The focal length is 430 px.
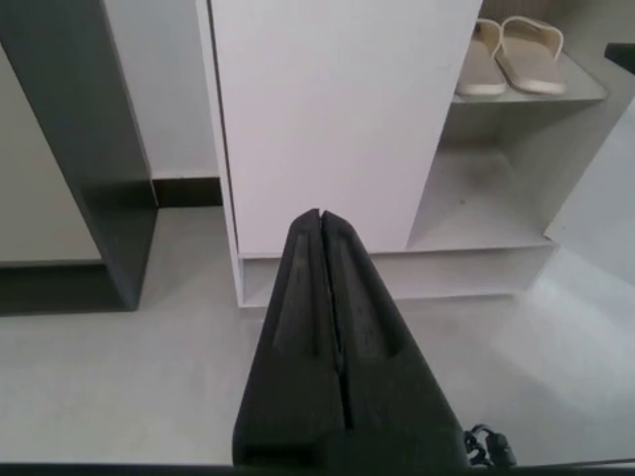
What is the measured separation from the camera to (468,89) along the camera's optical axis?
52.5 centimetres

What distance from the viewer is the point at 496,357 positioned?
26.96 inches

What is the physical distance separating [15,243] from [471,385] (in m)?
0.664

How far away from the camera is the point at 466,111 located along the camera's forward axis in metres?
0.743

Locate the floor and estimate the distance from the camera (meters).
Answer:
(62, 384), 0.597 meters

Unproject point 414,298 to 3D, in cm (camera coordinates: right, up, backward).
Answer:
(15.9, -10.1, -73.4)

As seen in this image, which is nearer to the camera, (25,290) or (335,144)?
(335,144)

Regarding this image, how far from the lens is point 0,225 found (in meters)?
0.506

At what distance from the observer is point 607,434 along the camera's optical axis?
2.022 ft

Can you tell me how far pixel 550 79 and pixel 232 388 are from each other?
57.5 centimetres

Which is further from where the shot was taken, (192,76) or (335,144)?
(192,76)

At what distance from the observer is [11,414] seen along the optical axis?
56.2 centimetres

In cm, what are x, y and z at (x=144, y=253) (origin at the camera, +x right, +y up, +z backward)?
(-30.4, -2.7, -74.0)

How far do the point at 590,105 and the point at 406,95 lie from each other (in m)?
0.269

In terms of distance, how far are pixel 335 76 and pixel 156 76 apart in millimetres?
374

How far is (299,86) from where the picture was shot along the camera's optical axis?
0.424 m

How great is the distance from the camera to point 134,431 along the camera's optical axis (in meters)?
0.564
